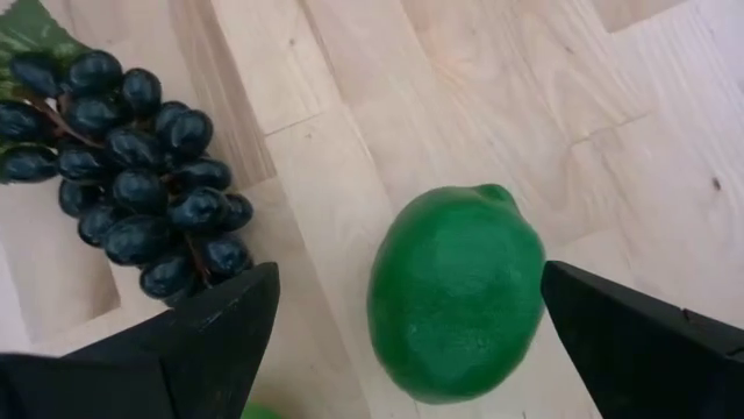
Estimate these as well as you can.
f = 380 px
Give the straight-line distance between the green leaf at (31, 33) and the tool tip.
About 17.8 cm.
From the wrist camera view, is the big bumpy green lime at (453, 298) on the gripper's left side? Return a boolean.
False
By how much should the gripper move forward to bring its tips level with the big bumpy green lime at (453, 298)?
0.8 cm.
